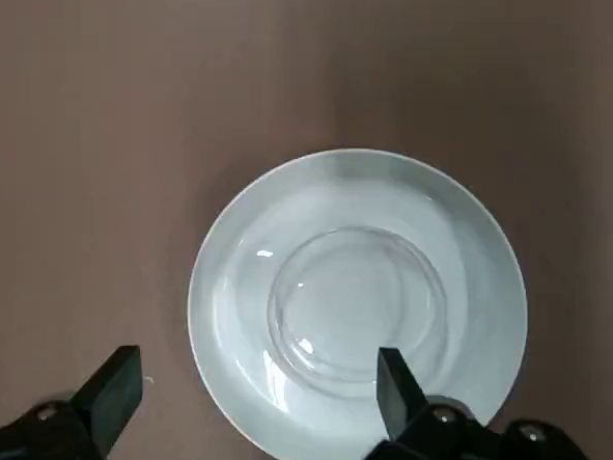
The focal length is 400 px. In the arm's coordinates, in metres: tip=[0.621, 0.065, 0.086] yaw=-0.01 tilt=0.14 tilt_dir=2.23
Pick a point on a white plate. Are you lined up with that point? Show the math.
White plate: pixel (351, 252)
Spot straight below the gripper: (283, 305)
Gap right in the picture ≈ 0.039 m
Gap up in the picture ≈ 0.031 m
Picture right, in the arm's axes = (cos(yaw), sin(yaw)) = (cos(-0.01), sin(-0.01)) = (1.000, -0.010)
Picture up, in the arm's axes = (-sin(yaw), cos(yaw)) = (0.010, 1.000)
Move = gap right × picture right + gap up × picture up = 0.039 × (1.000, -0.010) + 0.031 × (0.010, 1.000) = (0.039, 0.031) m
Target = tip + move = (0.621, 0.065) + (0.039, 0.031) = (0.660, 0.096) m
Length of the move = √(0.039² + 0.031²) = 0.050 m
Lined up (within 0.02 m)? 0.050 ≥ 0.02, so no
